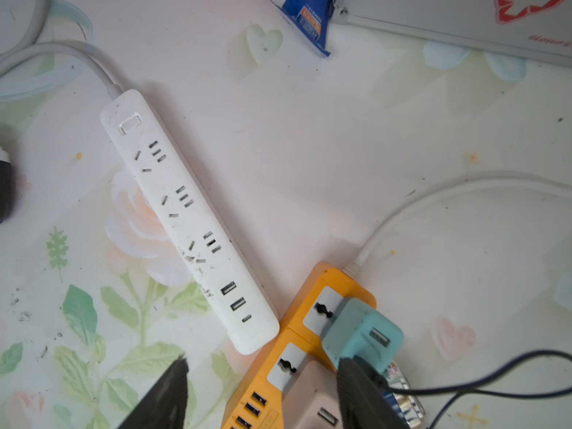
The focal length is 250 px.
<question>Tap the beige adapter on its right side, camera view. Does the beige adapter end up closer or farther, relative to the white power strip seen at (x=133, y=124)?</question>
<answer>closer</answer>
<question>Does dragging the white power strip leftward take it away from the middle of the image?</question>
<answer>yes</answer>
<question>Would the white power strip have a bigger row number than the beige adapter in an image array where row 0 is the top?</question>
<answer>no</answer>
